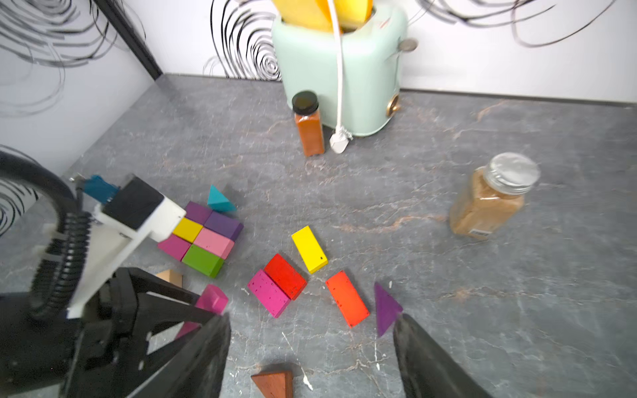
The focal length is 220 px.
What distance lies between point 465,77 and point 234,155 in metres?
0.509

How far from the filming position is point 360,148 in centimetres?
42.6

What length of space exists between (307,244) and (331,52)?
26.4 cm

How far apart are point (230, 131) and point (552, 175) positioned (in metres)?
0.591

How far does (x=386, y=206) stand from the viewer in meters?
0.358

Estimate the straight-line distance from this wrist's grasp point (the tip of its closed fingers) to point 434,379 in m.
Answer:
0.046

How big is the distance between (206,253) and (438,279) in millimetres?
339

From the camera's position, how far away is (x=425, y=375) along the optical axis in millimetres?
71

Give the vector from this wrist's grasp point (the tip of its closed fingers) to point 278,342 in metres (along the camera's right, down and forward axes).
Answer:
(-0.043, 0.124, 0.193)

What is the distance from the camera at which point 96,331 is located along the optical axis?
13.9 centimetres

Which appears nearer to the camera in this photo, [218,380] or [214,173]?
[218,380]

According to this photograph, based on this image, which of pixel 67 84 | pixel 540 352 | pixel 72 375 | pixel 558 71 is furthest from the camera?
pixel 67 84

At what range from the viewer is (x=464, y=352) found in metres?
0.254

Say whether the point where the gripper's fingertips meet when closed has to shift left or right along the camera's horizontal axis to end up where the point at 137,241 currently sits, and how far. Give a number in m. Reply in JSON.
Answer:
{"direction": "left", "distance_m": 0.130}

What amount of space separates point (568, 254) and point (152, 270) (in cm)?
59.9

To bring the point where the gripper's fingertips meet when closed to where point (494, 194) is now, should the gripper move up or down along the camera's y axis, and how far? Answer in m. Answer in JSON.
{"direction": "up", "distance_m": 0.054}

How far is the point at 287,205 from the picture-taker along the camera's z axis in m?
0.390

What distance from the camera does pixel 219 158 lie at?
477 millimetres

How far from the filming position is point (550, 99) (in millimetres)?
422

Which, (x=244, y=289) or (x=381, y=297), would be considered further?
(x=244, y=289)

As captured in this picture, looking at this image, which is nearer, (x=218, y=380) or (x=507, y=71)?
(x=218, y=380)

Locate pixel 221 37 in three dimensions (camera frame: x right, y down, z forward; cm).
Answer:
(-23.8, -39.6, 58.8)

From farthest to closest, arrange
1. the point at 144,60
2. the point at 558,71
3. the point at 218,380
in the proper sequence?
the point at 144,60, the point at 558,71, the point at 218,380

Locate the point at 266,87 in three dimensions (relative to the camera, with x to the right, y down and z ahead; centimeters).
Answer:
(-11.8, -26.8, 57.8)

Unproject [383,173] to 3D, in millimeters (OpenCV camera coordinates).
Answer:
(124, -41, 391)

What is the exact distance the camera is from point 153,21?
62.3 cm

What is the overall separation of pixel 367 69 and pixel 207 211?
1.100 ft
